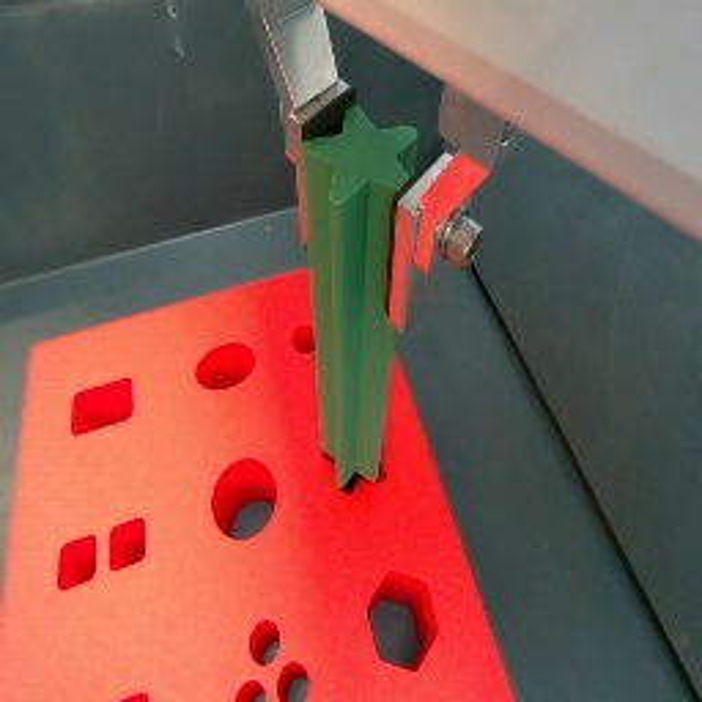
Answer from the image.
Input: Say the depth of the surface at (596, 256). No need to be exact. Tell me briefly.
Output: About 12 inches from the camera.
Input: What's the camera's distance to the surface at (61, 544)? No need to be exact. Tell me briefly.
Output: 9 inches, roughly.
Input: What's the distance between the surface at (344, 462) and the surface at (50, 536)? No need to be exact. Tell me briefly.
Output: Estimated: 6 inches.
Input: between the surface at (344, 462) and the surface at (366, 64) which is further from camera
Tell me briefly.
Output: The surface at (366, 64) is further.
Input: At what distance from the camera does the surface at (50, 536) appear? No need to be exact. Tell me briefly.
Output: Looks like 9 inches.
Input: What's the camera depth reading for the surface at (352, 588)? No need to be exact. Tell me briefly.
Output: I'd say 8 inches.
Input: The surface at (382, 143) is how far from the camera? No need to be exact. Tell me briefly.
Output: Roughly 5 inches from the viewpoint.
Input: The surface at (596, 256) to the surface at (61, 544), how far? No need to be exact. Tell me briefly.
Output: It's about 14 inches.
